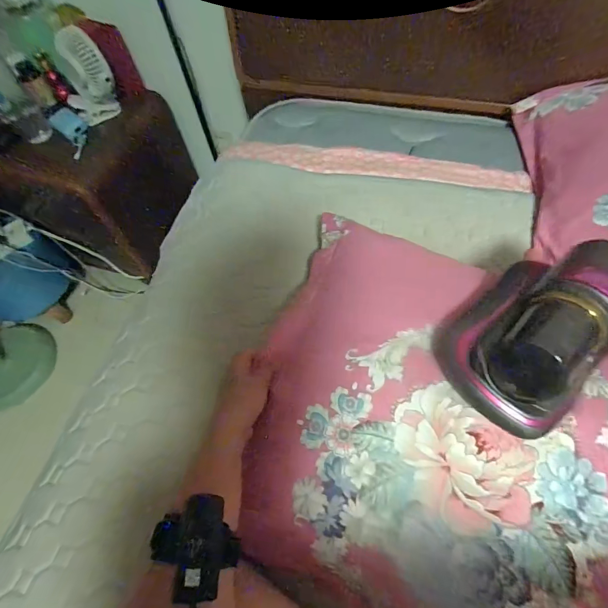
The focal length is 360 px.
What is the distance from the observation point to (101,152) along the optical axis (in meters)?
0.94

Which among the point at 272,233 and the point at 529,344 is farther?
the point at 272,233

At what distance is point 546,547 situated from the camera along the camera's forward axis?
0.33 meters

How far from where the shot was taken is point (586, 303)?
324mm

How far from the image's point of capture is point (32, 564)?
42.4cm

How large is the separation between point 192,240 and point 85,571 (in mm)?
496

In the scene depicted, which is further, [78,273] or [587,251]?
[78,273]

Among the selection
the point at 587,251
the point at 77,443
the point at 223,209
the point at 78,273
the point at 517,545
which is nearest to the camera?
the point at 517,545

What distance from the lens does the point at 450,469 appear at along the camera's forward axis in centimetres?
35.8

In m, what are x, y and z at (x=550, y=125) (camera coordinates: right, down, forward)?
(0.437, -0.317, 0.641)

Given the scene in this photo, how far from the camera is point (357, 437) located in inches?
15.11

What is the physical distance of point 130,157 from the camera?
1.02 metres

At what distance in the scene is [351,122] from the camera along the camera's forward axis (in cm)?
78.2

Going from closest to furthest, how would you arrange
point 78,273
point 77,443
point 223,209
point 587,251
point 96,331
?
point 587,251 < point 77,443 < point 223,209 < point 78,273 < point 96,331

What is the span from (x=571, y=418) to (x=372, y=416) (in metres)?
0.19

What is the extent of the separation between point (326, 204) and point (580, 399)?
51.0 cm

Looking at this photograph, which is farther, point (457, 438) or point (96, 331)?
point (96, 331)

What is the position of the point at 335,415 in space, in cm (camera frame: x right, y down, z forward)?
(3.4, 12.1, 39.2)

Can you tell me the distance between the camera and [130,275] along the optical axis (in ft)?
3.67

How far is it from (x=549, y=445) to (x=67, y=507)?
553mm

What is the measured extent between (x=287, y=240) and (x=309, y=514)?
49.7 cm

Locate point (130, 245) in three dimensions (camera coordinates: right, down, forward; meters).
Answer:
(-0.533, -0.180, 1.113)

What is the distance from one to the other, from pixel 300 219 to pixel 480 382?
1.557ft
